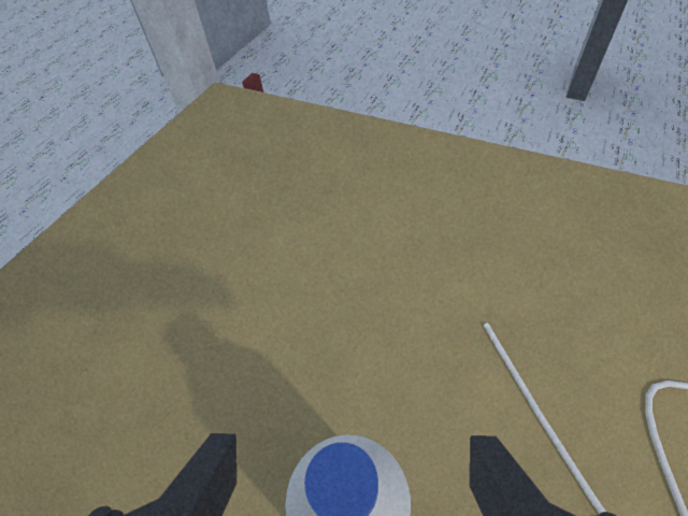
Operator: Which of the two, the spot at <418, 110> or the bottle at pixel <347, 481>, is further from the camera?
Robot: The spot at <418, 110>.
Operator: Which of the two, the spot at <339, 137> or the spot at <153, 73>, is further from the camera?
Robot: The spot at <153, 73>.
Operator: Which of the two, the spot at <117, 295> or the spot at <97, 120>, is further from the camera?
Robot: The spot at <97, 120>.
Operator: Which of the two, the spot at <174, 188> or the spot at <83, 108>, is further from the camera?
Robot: The spot at <83, 108>.
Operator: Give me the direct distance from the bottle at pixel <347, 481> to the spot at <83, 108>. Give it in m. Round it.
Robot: ~2.5 m.
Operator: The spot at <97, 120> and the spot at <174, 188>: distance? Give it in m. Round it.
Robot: ~1.9 m.
